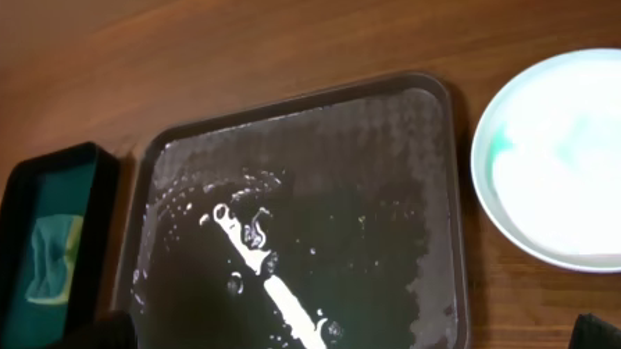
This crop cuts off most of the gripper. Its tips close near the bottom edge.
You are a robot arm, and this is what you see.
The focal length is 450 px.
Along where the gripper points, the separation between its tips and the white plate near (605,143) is 28 cm.
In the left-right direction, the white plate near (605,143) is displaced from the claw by 21 cm right.
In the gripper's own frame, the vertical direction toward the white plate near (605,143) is down.
